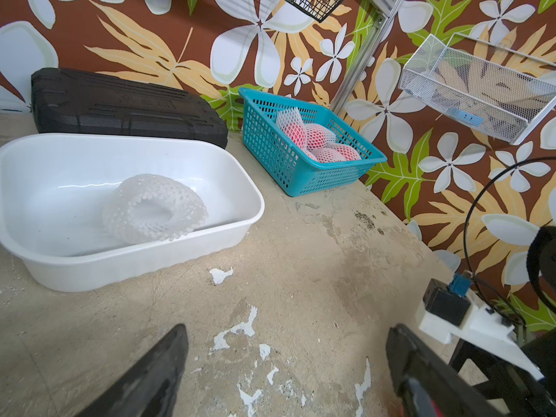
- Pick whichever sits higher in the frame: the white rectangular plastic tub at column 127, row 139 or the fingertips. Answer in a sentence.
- The white rectangular plastic tub at column 127, row 139 is higher in the frame.
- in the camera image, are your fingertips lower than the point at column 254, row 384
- No.
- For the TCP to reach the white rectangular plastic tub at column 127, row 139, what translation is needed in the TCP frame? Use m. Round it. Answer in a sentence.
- It's 0.20 meters to the left, 0.03 meters up and 0.23 meters forward.
